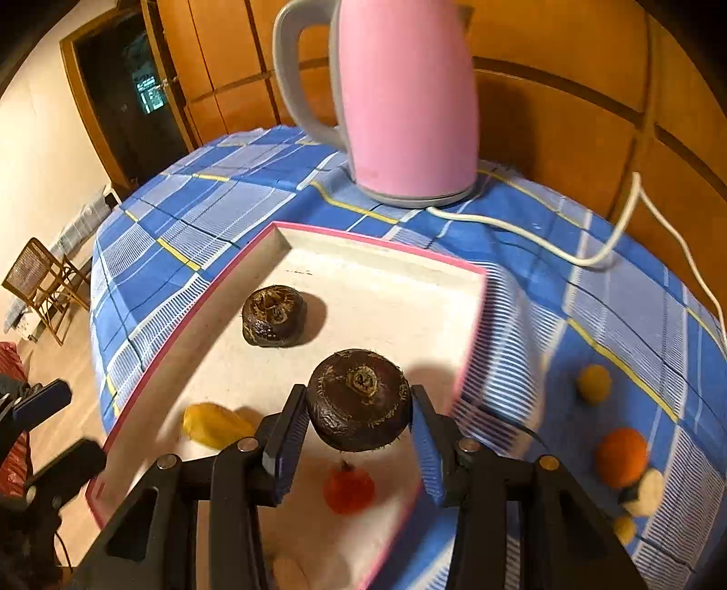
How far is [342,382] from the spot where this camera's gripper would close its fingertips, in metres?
0.031

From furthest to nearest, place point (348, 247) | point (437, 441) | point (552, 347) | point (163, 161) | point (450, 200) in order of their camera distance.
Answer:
point (163, 161) > point (450, 200) > point (348, 247) > point (552, 347) > point (437, 441)

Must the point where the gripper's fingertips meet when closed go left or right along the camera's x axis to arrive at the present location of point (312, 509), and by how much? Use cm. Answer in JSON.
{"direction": "left", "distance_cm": 2.6}

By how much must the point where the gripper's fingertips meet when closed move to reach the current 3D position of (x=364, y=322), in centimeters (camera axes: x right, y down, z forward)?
(0.4, -3.3, 6.4)

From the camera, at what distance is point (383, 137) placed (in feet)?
0.705

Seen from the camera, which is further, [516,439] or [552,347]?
[552,347]

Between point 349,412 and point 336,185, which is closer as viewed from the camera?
point 349,412

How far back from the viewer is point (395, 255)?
199mm

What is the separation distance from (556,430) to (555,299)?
0.341 ft

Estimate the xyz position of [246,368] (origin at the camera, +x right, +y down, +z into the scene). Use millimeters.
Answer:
(-77, 36, 183)

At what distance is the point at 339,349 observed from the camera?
7.20 inches

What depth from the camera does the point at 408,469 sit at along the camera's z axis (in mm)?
133

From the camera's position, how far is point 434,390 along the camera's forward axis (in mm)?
157

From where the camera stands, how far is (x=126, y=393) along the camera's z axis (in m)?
0.179

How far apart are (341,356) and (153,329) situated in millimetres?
219

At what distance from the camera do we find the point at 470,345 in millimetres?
143

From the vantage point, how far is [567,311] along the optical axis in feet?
0.572

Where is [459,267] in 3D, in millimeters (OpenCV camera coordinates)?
(69, -33, 178)

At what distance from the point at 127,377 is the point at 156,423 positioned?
0.071m

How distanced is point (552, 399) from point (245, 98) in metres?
0.936

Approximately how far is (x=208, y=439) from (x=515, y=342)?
191 mm

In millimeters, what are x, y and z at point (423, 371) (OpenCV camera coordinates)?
(41, 34, 166)

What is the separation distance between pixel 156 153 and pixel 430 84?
390.4 cm

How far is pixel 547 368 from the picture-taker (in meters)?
0.155

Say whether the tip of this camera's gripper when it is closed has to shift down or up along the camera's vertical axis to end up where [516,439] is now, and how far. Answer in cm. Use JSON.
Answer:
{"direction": "down", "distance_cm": 2.7}

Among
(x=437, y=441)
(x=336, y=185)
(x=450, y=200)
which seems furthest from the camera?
(x=336, y=185)
